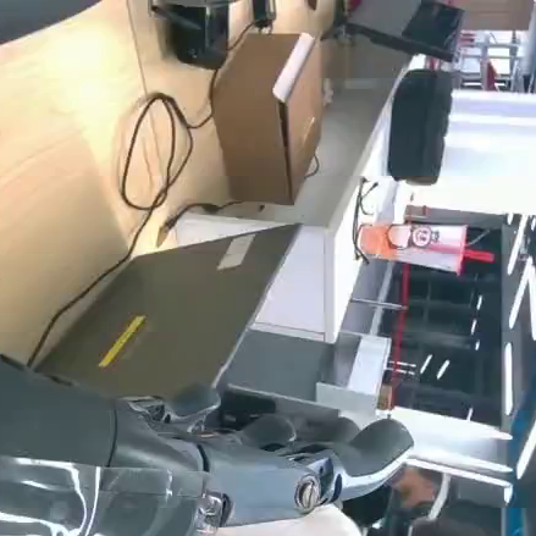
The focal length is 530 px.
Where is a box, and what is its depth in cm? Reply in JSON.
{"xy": [268, 98], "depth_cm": 82.1}
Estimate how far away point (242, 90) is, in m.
0.838
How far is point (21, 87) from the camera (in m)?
0.480
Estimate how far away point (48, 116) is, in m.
0.518
